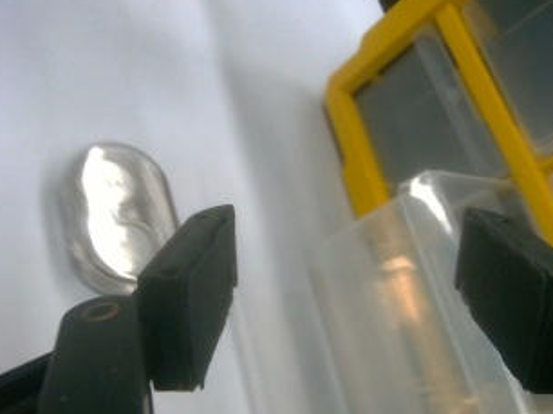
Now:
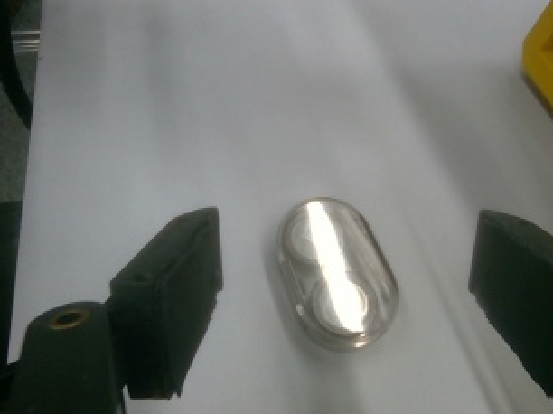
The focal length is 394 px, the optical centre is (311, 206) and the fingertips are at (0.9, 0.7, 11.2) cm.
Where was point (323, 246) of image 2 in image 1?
[116, 191]
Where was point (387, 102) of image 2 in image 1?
[208, 82]
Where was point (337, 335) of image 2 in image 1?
[113, 276]
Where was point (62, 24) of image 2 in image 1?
out of view
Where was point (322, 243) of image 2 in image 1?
[116, 188]
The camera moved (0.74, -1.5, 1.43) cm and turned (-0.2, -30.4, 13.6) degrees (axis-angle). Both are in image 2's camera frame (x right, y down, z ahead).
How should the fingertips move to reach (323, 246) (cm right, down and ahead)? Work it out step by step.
Same point in image 1: (116, 191)
Lens distortion: small
Corrected for the turn = (116, 191) rotated by (0.2, 30.4, -13.6) degrees = (339, 209)
Disparity in y = 209 - 246 = -37 px
Pixels from centre = 209 - 206 = 3 px
Depth = (focal length * move down - pixels from centre * move ahead) / disparity = (394 * (-1.5) - 3 * 1.43) / (-37) = (-591 - 4.29) / (-37) = -595.29 / (-37) = 16.1 cm
Right of the camera = (x - centre x) * depth / focal length = (323 - 311) * 16.1 / 394 = 0.5 cm
Down from the camera = (y - centre y) * depth / focal length = (246 - 206) * 16.1 / 394 = 1.6 cm
From the fingertips = (right, down, depth) - fingertips = (0.5, 1.6, 16.1) - (0.9, 0.7, 11.2) = (-0.4, 0.9, 4.9) cm
Is that point where the fingertips would close? no
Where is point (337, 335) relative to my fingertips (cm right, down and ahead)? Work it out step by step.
Same point in image 1: (113, 276)
Lens distortion: small
Corrected for the turn = (113, 276) rotated by (0.2, 30.4, -13.6) degrees = (354, 285)
Disparity in y = 285 - 335 = -50 px
Pixels from centre = 285 - 206 = 79 px
Depth = (focal length * move down - pixels from centre * move ahead) / disparity = (394 * (-1.5) - 79 * 1.43) / (-50) = (-591 - 112.97) / (-50) = -703.97 / (-50) = 14.1 cm
Right of the camera = (x - centre x) * depth / focal length = (337 - 311) * 14.1 / 394 = 0.9 cm
Down from the camera = (y - centre y) * depth / focal length = (335 - 206) * 14.1 / 394 = 4.6 cm
From the fingertips = (right, down, depth) - fingertips = (0.9, 4.6, 14.1) - (0.9, 0.7, 11.2) = (0.0, 3.9, 2.9) cm
Is that point where the fingertips would close? no
